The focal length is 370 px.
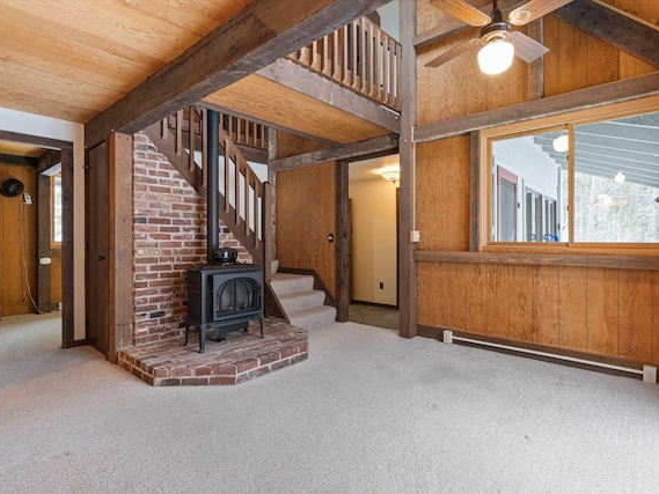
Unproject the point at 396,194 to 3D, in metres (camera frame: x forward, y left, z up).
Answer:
(6.26, -1.15, 0.89)

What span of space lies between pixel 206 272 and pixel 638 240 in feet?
11.8

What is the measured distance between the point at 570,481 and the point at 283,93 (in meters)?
3.19

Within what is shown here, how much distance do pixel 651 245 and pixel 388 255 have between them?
3827 millimetres

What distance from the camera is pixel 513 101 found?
11.6 ft

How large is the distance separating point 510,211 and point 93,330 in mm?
4539

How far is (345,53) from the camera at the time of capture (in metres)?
3.52

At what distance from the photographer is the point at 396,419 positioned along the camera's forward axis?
2.24 m

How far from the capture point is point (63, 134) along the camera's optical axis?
3757 mm

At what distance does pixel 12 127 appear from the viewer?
11.4 ft

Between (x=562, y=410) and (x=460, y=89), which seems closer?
(x=562, y=410)

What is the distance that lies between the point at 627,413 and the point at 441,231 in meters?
2.25

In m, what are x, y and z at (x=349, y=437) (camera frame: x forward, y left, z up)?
(2.03, -0.11, -1.06)

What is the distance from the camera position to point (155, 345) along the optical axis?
3317 mm

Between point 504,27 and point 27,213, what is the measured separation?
684 cm

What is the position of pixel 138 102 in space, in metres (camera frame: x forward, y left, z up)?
(2.87, 1.47, 1.11)

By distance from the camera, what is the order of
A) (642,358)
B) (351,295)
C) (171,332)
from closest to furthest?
(642,358) < (171,332) < (351,295)

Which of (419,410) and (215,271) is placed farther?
(215,271)

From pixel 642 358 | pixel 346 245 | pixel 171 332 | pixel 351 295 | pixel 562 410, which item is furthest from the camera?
pixel 351 295

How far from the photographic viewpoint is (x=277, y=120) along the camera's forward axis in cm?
389

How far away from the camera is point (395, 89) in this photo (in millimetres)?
4273

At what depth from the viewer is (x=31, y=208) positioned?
232 inches

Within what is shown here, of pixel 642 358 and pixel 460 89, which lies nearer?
pixel 642 358
